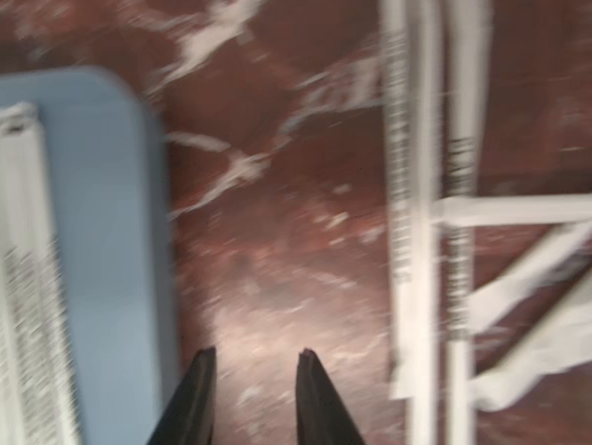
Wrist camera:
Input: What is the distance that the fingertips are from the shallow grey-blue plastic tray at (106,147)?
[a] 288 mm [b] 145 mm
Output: [b] 145 mm
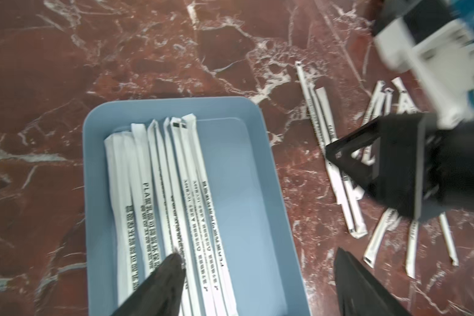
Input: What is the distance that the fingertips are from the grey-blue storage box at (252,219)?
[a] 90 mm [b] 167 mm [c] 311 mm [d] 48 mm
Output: [b] 167 mm
